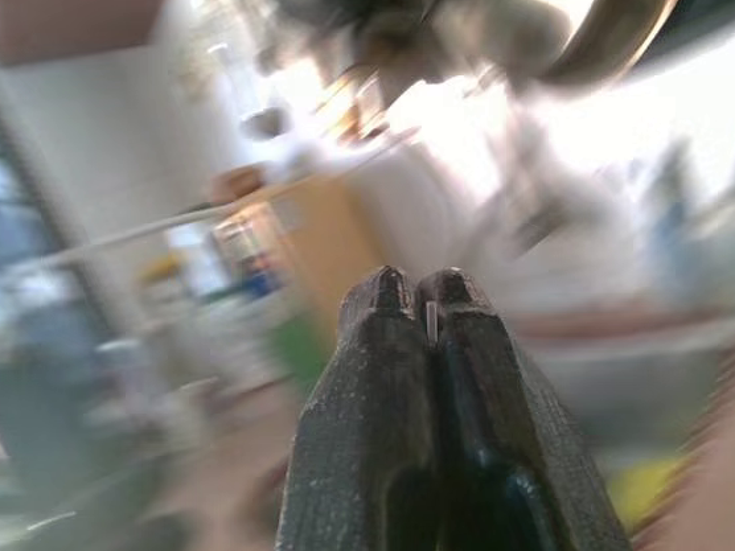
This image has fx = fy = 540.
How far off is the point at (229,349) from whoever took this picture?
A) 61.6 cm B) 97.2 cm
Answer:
B
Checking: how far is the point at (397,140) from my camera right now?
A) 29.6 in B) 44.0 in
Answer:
A
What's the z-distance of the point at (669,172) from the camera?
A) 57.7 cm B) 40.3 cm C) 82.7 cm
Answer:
B
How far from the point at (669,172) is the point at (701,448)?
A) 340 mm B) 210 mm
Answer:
B
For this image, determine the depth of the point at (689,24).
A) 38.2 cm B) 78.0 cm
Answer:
A
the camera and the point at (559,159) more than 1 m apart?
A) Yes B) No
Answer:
B
